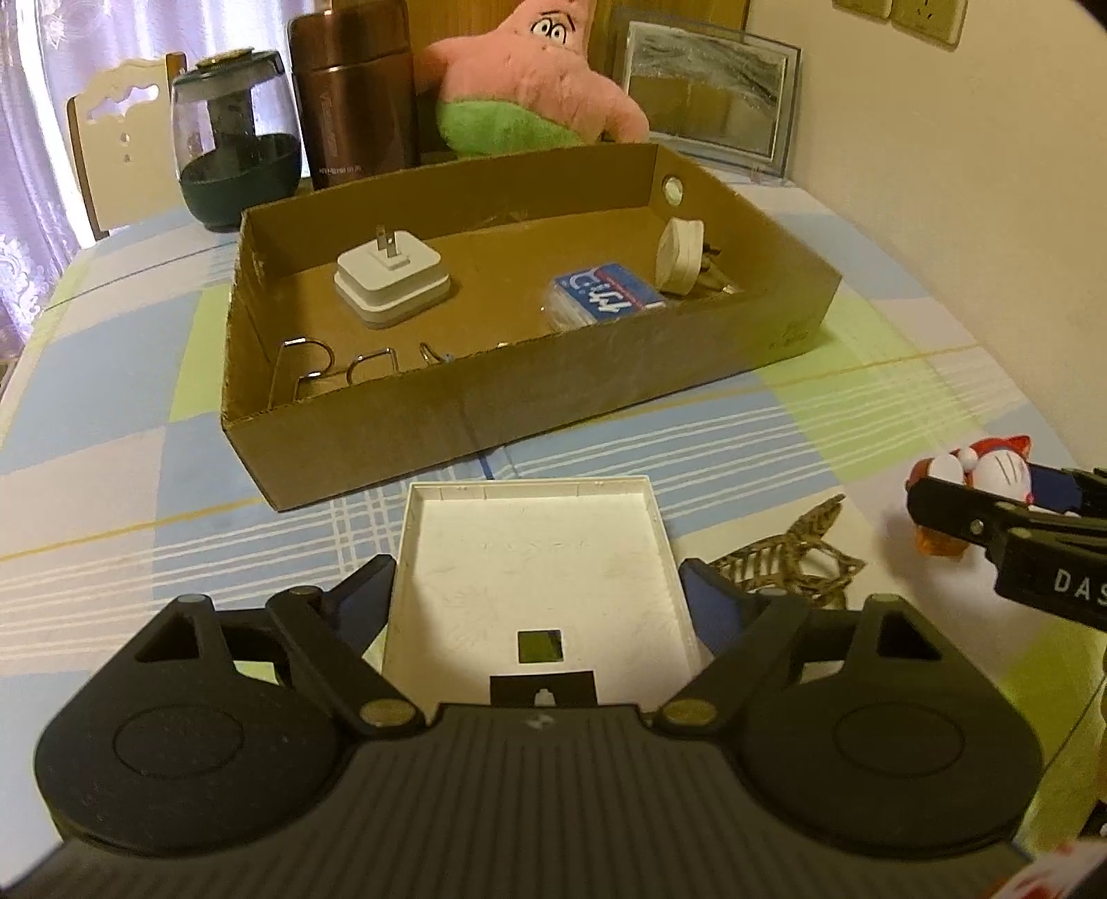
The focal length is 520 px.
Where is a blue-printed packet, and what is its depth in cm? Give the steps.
Pixel: (609, 296)
Edges: (544, 308), (645, 283)
Apparent size = √((645 − 544)² + (308 − 283)²) = 104 px
Real size ≈ 6.1 cm
Distance from the camera = focal length × real size / apparent size = 520 × 6.1 / 104 = 30.5 cm
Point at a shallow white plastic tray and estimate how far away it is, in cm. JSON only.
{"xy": [535, 554], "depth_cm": 15.7}
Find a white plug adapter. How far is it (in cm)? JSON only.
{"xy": [391, 280], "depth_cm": 29.0}
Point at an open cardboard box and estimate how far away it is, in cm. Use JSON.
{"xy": [525, 408], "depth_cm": 23.5}
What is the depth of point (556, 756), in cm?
5.3
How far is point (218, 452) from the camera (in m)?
0.240
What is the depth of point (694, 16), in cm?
45.1
